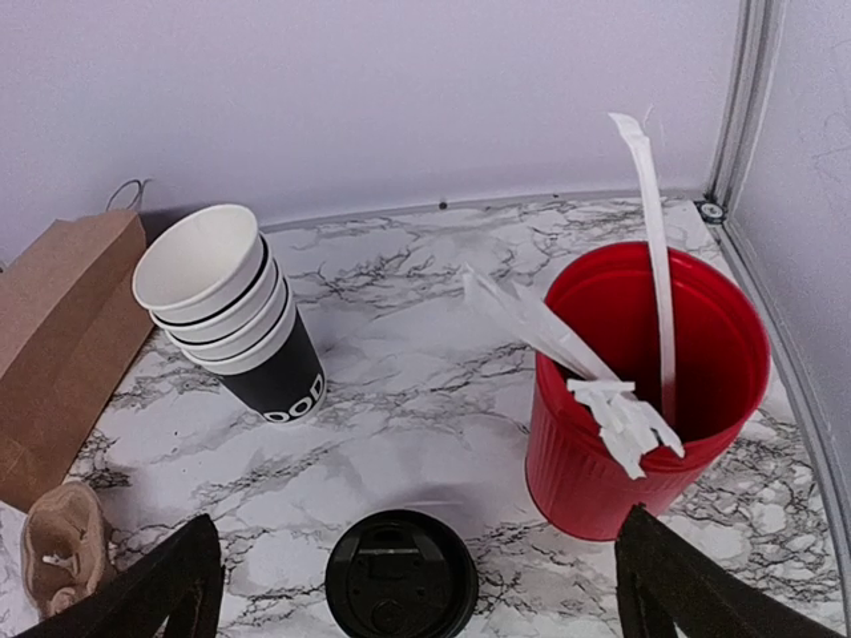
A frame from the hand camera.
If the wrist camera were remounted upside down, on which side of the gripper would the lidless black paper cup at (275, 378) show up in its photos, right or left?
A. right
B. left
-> A
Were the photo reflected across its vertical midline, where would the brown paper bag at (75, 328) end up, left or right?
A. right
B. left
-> A
